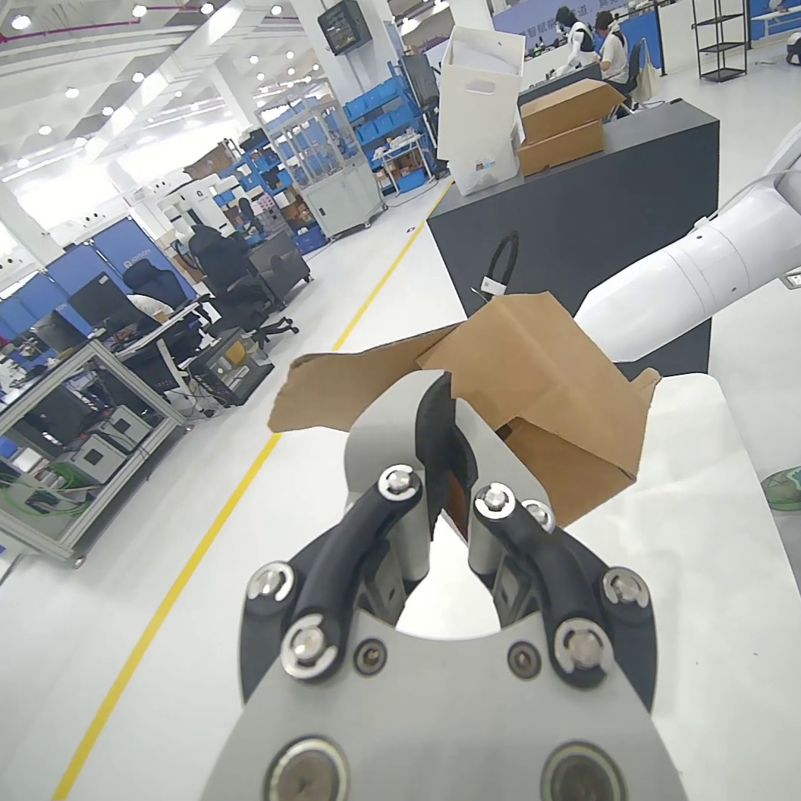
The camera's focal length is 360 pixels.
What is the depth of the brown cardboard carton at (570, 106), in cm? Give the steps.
Real size: about 22.3 cm
Endpoints: (523, 124), (616, 90)
Size in pixels = sqrt((616 - 523)^2 + (124 - 90)^2) = 99 px
Distance from the camera = focal length * real size / size in pixels = 360 * 22.3 / 99 = 81.1 cm
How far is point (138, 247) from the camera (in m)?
5.008
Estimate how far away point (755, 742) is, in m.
0.276
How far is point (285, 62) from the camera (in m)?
5.502
